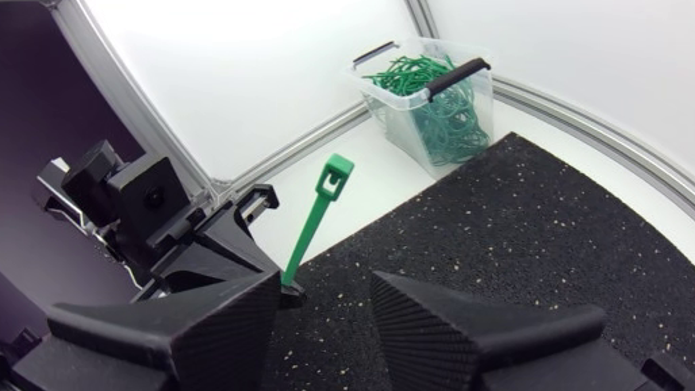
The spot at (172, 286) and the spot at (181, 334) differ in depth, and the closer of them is the spot at (181, 334).
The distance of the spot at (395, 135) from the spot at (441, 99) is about 6.8 inches.
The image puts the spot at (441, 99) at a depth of 16.5 inches.
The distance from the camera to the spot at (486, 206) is 16.3 inches.
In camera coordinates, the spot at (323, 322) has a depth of 15.3 inches.
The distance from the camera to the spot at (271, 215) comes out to 25.5 inches.
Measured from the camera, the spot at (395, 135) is 23.0 inches away.
